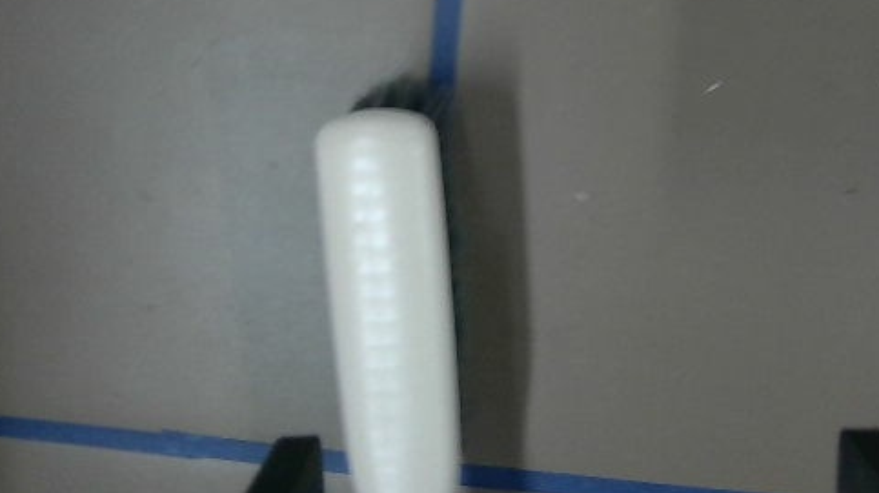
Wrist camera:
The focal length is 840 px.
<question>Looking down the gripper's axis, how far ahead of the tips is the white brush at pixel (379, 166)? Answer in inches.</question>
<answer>About 3.9 in.</answer>
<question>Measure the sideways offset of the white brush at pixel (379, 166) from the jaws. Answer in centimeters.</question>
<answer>5.4 cm left.</answer>
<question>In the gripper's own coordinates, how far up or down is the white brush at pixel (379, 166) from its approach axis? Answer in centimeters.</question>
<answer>4.4 cm up.</answer>
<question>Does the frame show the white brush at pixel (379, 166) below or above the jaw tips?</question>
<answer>Above.</answer>
